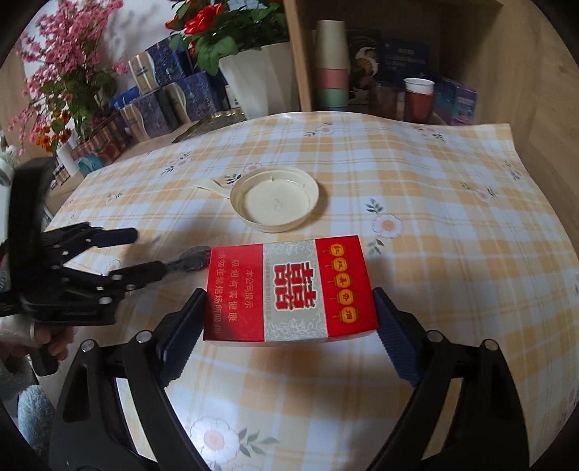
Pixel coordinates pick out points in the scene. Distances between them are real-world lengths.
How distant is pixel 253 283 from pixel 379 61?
621 mm

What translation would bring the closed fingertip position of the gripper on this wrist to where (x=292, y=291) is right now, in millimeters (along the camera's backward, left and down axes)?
(20, 0, -7)

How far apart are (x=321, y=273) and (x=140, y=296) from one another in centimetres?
18.6

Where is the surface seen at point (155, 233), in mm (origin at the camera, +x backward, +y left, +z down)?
(-241, 167, 2)

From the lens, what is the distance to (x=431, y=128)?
1.118 feet

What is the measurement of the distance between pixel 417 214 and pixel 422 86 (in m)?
0.32

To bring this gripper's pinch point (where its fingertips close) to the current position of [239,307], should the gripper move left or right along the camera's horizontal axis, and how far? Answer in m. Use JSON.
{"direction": "left", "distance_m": 0.026}

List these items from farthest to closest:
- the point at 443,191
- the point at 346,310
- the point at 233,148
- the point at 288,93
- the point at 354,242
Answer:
the point at 288,93
the point at 233,148
the point at 443,191
the point at 354,242
the point at 346,310

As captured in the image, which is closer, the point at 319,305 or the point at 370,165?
the point at 319,305

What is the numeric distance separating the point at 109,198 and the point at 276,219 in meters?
0.38

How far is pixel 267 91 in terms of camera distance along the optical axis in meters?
0.38

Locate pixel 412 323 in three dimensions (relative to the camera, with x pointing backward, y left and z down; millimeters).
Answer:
(-79, -52, 39)

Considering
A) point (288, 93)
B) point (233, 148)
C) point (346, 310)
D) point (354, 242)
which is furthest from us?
point (288, 93)

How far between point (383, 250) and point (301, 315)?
0.372 feet

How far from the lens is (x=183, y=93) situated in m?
0.56

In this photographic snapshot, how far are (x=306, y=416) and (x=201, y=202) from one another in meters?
0.26

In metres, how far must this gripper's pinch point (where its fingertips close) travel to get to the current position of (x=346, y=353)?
0.06

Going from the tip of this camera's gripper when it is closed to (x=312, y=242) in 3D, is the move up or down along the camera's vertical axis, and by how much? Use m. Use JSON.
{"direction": "up", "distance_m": 0.031}

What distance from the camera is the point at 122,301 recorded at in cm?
18.0

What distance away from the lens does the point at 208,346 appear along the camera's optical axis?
14.7 cm

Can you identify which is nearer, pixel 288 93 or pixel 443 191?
pixel 443 191

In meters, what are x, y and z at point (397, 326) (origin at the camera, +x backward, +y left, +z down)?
(-0.080, -0.045, 0.040)

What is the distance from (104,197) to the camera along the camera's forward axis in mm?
353

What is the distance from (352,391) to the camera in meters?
0.11

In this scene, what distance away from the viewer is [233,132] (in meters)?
0.40

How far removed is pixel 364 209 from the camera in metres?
0.22

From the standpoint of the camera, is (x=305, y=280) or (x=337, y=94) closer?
(x=305, y=280)
